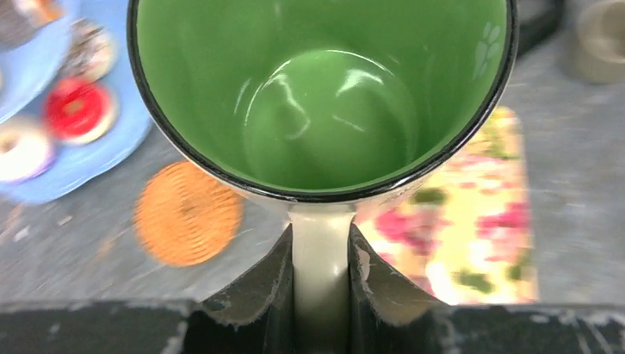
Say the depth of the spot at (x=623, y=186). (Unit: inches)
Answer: About 13.1 inches.
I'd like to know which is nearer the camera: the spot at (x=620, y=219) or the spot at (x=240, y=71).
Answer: Should be the spot at (x=240, y=71).
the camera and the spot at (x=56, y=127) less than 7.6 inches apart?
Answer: nope
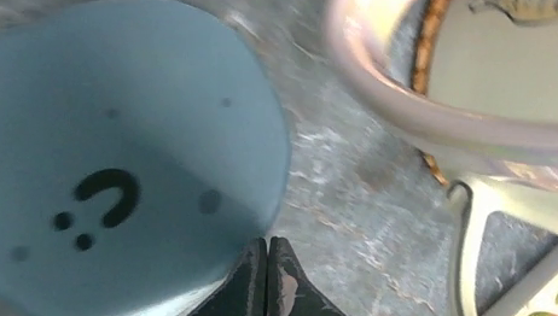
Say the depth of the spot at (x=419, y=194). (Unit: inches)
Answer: About 7.6 inches.
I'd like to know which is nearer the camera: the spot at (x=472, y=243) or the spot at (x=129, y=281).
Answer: Should be the spot at (x=129, y=281).
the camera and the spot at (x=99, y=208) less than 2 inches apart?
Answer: nope
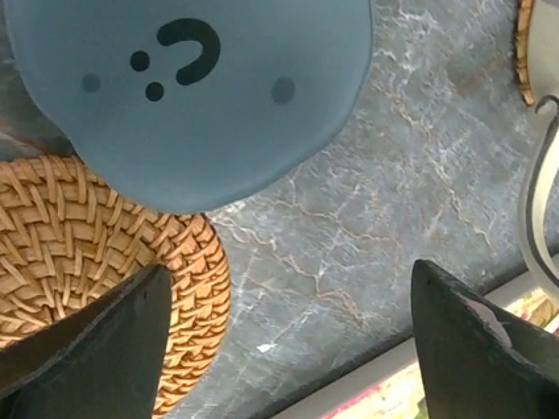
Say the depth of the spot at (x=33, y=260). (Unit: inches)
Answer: About 5.2 inches.
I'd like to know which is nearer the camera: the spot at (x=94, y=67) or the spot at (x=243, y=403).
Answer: Should be the spot at (x=94, y=67).
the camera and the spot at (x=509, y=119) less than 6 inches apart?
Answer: nope
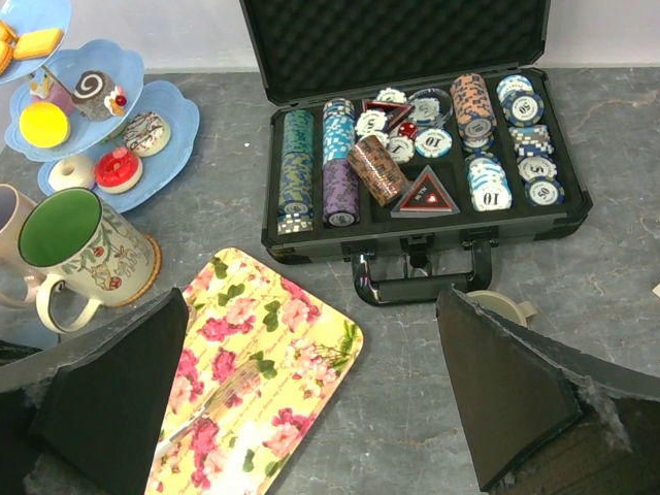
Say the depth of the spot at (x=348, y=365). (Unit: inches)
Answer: About 17.5 inches.
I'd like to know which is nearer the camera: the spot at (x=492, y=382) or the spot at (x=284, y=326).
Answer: Should be the spot at (x=492, y=382).
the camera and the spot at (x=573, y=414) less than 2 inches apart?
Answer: nope
